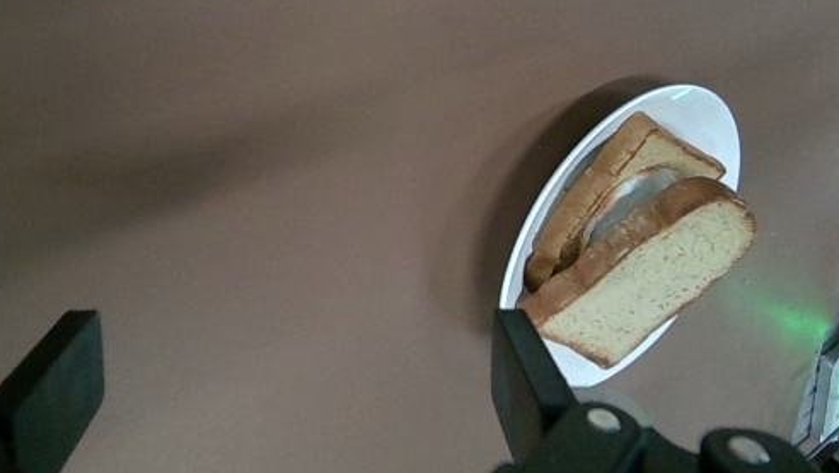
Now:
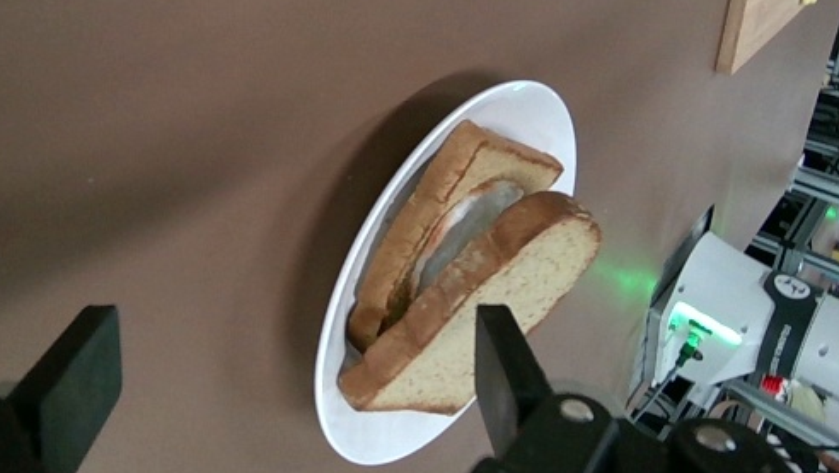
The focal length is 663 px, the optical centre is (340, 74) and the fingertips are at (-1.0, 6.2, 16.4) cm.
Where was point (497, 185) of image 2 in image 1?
[662, 171]
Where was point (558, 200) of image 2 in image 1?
[716, 186]
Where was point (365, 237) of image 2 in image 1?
[546, 197]
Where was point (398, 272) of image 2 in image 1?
[571, 228]
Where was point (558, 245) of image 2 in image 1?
[714, 224]
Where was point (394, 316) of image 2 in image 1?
[565, 264]
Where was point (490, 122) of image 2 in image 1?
[662, 118]
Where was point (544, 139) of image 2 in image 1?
[709, 142]
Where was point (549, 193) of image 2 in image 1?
[709, 180]
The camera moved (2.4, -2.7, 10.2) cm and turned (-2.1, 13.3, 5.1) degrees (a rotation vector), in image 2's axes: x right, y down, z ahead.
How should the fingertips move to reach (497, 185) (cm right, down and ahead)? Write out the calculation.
Same point in image 1: (662, 171)
Lens distortion: small
Without the rotation = (662, 171) rotated by (2.1, -13.3, -5.1) degrees = (493, 119)
Parallax in y = 119 - 185 = -66 px
Pixels from centre = 119 - 74 = 45 px
Depth = (focal length * move down - pixels from centre * move ahead) / parallax = (663 * (-2.7) - 45 * 10.2) / (-66) = (-1790.1 - 459) / (-66) = -2249.1 / (-66) = 34.1 cm
Right of the camera = (x - centre x) * depth / focal length = (497 - 340) * 34.1 / 663 = 8.1 cm
Down from the camera = (y - centre y) * depth / focal length = (185 - 74) * 34.1 / 663 = 5.7 cm
From the fingertips = (right, down, depth) - fingertips = (8.1, 5.7, 34.1) - (-1.0, 6.2, 16.4) = (9.1, -0.5, 17.7) cm
Would the fingertips close on that exact spot? no
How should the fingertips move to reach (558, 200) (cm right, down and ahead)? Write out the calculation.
Same point in image 1: (716, 186)
Lens distortion: small
Without the rotation = (716, 186) rotated by (2.1, -13.3, -5.1) degrees = (539, 128)
Parallax in y = 128 - 200 = -72 px
Pixels from centre = 128 - 74 = 54 px
Depth = (focal length * move down - pixels from centre * move ahead) / parallax = (663 * (-2.7) - 54 * 10.2) / (-72) = (-1790.1 - 550.8) / (-72) = -2340.9 / (-72) = 32.5 cm
Right of the camera = (x - centre x) * depth / focal length = (558 - 340) * 32.5 / 663 = 10.7 cm
Down from the camera = (y - centre y) * depth / focal length = (200 - 74) * 32.5 / 663 = 6.2 cm
From the fingertips = (right, down, depth) - fingertips = (10.7, 6.2, 32.5) - (-1.0, 6.2, 16.4) = (11.7, 0.0, 16.1) cm
Would the fingertips close on that exact spot? no
